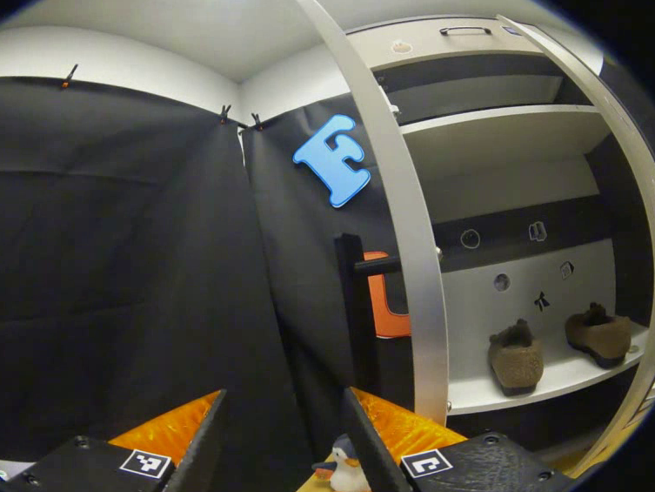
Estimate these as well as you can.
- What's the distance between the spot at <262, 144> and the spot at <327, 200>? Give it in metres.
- 0.396 metres
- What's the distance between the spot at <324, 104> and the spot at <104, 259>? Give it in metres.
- 1.035 metres
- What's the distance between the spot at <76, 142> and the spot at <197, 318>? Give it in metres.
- 0.605 metres
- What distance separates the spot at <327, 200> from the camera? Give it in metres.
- 0.985 metres
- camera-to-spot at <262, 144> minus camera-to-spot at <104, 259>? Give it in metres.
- 0.600 metres
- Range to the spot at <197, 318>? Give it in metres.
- 0.635 metres
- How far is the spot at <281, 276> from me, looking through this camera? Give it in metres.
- 0.958 metres
